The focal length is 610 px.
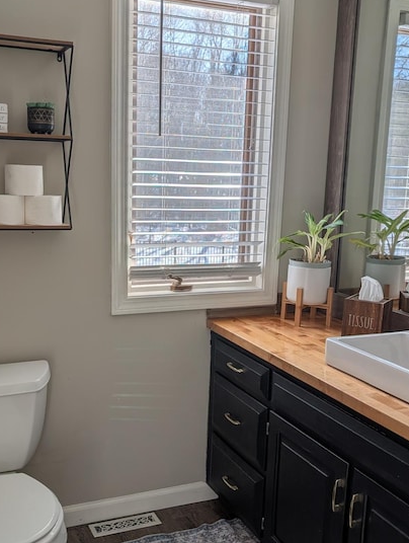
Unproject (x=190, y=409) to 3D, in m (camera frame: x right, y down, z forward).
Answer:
(-0.06, 0.62, 2.72)

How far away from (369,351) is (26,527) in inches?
47.9

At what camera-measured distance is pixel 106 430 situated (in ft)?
8.36

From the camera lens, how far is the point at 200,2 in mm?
2483

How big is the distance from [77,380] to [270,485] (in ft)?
2.84

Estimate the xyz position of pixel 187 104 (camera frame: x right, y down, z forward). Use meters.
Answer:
(-0.07, -0.67, 2.51)

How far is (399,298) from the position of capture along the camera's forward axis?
243cm

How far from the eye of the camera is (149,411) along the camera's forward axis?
263 centimetres

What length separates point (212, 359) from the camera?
269 cm

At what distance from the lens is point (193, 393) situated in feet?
8.88

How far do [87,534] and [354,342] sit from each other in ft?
4.46

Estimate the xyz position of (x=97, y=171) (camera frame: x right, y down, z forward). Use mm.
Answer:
(-414, -384, 2375)

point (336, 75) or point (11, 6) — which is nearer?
point (11, 6)

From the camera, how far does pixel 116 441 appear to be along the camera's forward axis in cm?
258

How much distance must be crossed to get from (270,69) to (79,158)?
92 cm

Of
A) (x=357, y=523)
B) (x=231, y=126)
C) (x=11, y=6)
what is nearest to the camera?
(x=357, y=523)

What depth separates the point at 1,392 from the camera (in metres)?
2.09

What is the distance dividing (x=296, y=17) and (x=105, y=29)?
847 mm

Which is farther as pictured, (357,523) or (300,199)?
(300,199)

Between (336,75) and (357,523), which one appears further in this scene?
(336,75)

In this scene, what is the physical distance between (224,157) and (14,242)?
943mm

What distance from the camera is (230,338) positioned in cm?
249

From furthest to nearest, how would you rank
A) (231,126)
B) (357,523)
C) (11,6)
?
1. (231,126)
2. (11,6)
3. (357,523)
